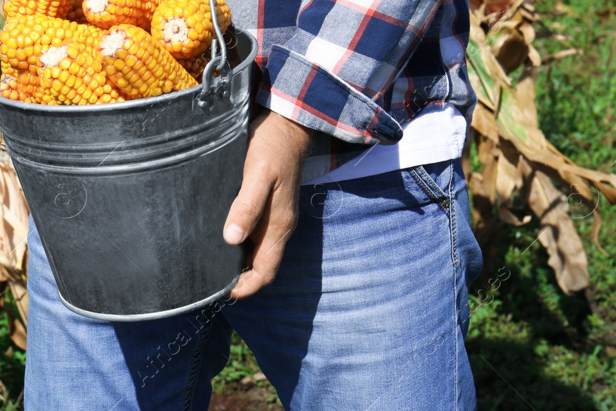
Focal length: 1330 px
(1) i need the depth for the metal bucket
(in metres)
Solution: 1.25 m
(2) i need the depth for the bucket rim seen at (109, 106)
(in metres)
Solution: 1.18 m
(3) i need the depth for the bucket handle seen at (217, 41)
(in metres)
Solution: 1.29 m
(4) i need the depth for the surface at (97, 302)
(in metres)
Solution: 1.33 m
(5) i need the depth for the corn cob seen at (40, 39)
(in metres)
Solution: 1.24 m
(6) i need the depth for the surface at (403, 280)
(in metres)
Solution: 1.41 m
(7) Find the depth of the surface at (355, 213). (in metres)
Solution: 1.41 m
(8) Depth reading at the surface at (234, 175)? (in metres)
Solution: 1.30 m
